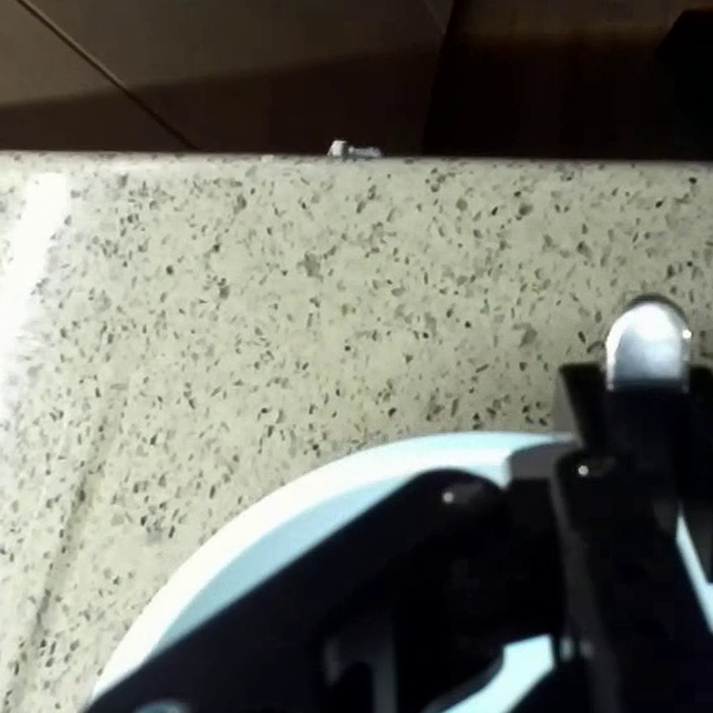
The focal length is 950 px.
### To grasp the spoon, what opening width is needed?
About 14mm

